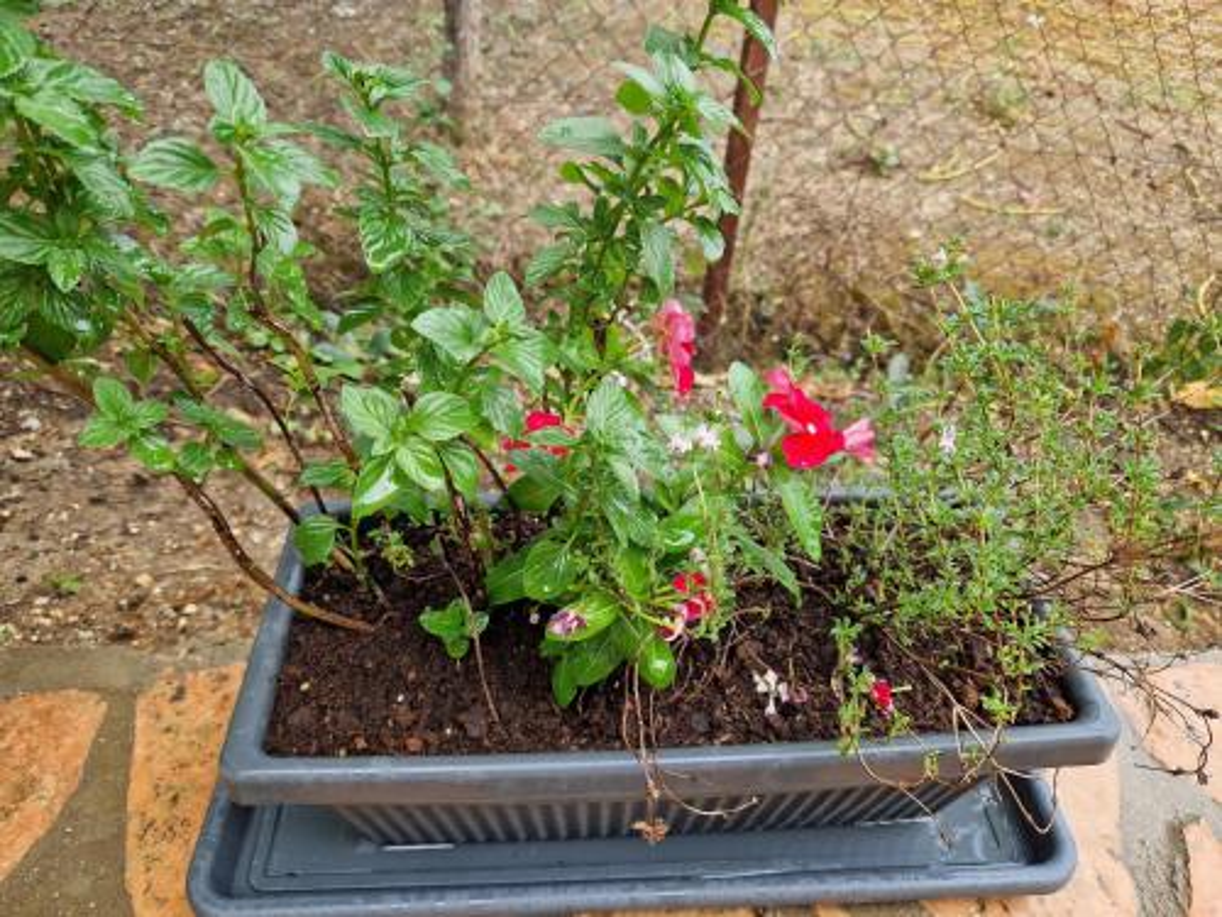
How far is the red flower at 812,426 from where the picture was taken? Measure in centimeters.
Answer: 85.8 centimeters
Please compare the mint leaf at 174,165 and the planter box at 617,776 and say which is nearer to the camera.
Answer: the mint leaf
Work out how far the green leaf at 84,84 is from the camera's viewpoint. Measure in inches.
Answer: 29.8 inches
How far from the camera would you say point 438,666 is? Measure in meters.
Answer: 0.983 meters
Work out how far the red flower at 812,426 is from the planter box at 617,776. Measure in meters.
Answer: 0.245 meters
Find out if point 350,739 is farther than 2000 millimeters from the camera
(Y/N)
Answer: N
